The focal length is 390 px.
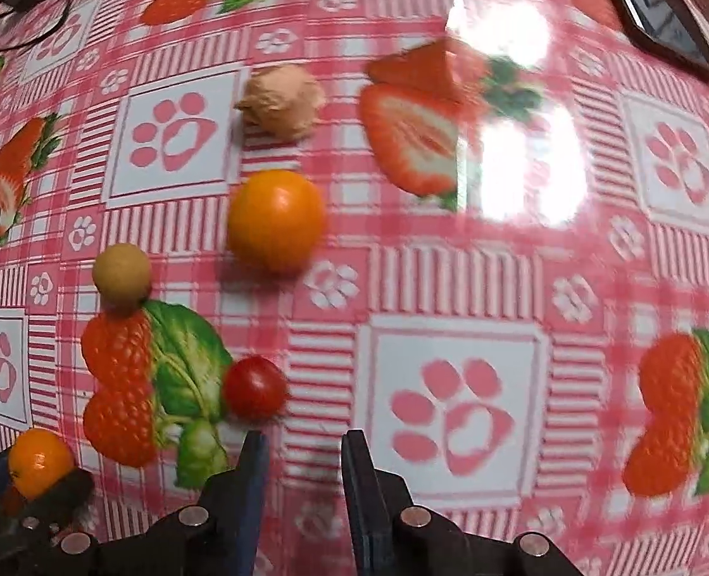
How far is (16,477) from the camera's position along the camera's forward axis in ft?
0.506

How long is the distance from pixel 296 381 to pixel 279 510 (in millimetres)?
69

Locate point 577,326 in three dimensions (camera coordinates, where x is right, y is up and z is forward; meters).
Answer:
(0.112, -0.015, 0.172)

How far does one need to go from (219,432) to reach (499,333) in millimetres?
147

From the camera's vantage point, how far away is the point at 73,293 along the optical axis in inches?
7.91

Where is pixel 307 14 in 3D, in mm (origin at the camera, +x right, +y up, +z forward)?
(-22, 176, 204)

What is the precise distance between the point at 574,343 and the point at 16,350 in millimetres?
353

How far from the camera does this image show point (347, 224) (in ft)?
0.608

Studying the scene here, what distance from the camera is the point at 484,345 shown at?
174mm

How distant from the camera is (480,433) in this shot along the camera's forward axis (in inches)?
6.70

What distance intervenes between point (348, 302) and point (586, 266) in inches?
4.85

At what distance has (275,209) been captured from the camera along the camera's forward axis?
0.517 ft

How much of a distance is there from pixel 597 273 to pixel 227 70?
0.774 ft

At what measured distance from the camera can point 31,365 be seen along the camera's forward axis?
199mm

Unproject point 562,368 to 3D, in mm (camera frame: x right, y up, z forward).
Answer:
(104, -36, 171)

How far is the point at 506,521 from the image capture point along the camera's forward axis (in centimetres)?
16.3

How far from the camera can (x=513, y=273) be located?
177 mm

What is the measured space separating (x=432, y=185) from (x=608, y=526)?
212 millimetres
